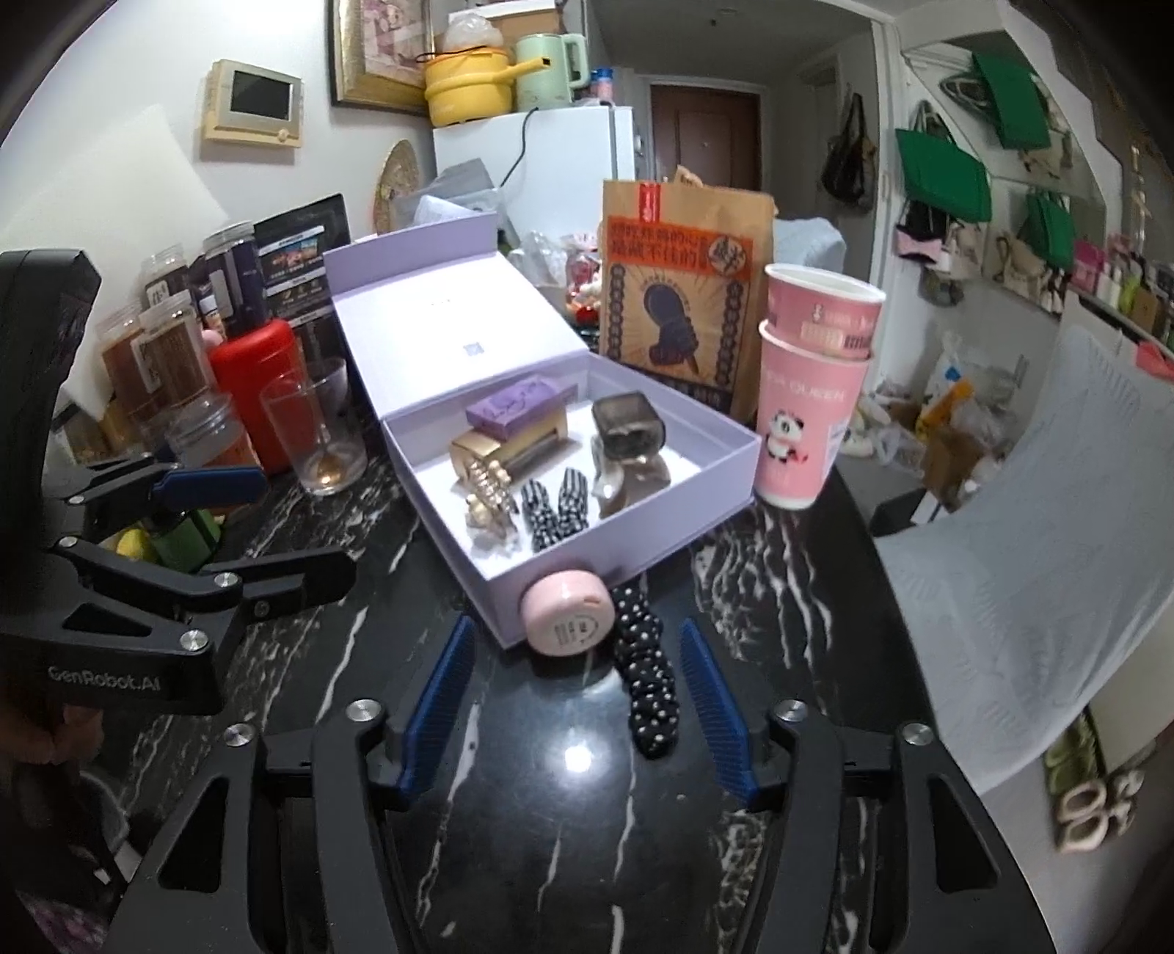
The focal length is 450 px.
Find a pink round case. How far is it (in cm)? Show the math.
Location: (569, 613)
Endpoints: (524, 627), (611, 598)
Size in pixels = √((611 − 524)² + (627 − 598)²) = 92 px
Physical size ≈ 4.7 cm
Distance from the camera = focal length × physical size / size in pixels = 450 × 4.7 / 92 = 23.0 cm
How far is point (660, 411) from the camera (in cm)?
39.2
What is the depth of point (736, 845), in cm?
15.5
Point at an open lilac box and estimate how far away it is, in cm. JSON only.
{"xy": [723, 430], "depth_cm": 33.7}
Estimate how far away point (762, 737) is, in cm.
7.3
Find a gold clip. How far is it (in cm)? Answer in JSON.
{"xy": [489, 507], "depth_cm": 30.1}
